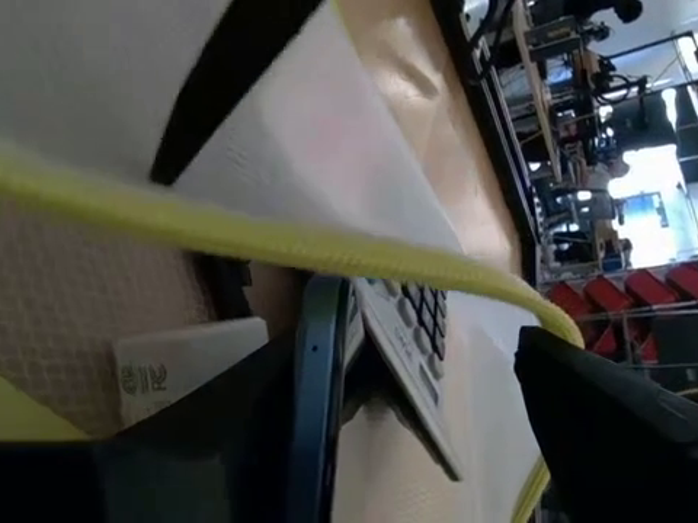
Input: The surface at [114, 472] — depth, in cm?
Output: Roughly 3.9 cm
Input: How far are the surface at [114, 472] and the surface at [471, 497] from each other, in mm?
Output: Roughly 351 mm
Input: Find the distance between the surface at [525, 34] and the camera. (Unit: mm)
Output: Roughly 2341 mm
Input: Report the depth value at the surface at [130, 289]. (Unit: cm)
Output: Roughly 14.0 cm
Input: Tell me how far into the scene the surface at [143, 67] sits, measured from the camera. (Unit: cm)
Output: Roughly 15.2 cm
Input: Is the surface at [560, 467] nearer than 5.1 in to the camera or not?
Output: Yes
